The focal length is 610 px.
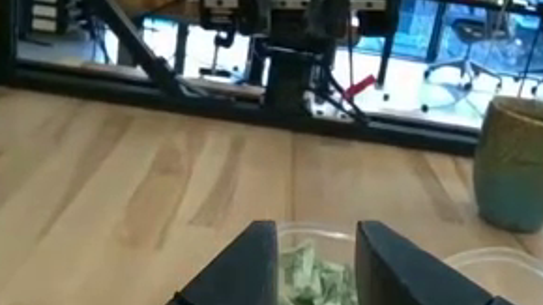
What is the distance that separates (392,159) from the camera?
722mm

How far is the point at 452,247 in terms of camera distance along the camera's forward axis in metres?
0.527

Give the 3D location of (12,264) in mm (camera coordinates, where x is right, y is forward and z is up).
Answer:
(-173, 407, -75)

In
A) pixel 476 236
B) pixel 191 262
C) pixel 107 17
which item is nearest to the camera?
pixel 191 262

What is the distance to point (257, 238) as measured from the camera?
0.098m

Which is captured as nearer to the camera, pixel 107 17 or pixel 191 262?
pixel 191 262

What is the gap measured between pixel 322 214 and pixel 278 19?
7.61 inches

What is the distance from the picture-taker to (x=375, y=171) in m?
0.679

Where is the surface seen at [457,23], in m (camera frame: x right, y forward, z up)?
(1.309, 4.287, 0.908)

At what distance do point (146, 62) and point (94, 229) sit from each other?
335mm

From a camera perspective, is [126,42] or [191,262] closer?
[191,262]

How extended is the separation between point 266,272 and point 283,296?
0.291m

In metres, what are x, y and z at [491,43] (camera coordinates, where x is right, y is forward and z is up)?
(1.549, 4.295, 0.766)

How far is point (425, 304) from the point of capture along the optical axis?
0.076 m

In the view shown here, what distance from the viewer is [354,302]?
1.210 ft

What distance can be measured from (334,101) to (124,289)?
44.7cm

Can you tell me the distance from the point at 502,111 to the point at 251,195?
0.789 feet

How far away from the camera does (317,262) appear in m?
0.407

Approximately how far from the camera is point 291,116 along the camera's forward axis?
2.520 feet

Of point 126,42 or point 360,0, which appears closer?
point 360,0

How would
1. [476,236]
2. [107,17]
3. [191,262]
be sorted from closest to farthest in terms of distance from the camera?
1. [191,262]
2. [476,236]
3. [107,17]

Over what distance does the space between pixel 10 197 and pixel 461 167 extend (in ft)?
1.631

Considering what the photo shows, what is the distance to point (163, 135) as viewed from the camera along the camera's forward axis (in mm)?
684
